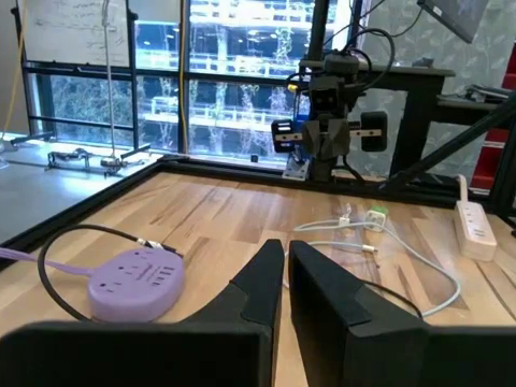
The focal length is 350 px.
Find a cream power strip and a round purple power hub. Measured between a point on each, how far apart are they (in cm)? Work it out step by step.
Cream power strip: at (476, 238), depth ≈ 52.3 cm
Round purple power hub: at (137, 283), depth ≈ 35.6 cm
Offset across the image ≈ 45.9 cm
Depth offset = 52.3 − 35.6 = 16.7 cm
Straight-line distance = √(offset across the image² + depth offset²) = √(45.9² + 16.7²) = 48.8 cm
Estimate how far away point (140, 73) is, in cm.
333.0
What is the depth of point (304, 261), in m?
0.09
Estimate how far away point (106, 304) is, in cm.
32.5
